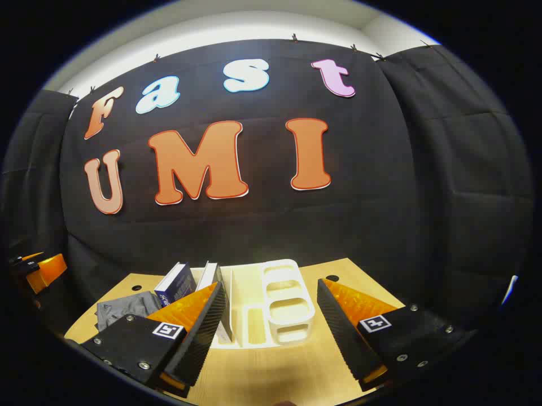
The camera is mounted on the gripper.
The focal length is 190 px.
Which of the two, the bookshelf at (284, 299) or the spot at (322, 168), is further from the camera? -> the spot at (322, 168)
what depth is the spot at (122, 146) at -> around 50.9 cm
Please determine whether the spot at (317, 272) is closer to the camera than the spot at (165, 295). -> no
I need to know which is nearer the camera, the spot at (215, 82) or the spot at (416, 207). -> the spot at (215, 82)
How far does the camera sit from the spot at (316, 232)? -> around 70.3 cm
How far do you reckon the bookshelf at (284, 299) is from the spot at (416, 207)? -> around 83.1 cm
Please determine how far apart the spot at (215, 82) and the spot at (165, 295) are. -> around 76.0 cm
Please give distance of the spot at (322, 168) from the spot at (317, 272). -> around 46.2 cm
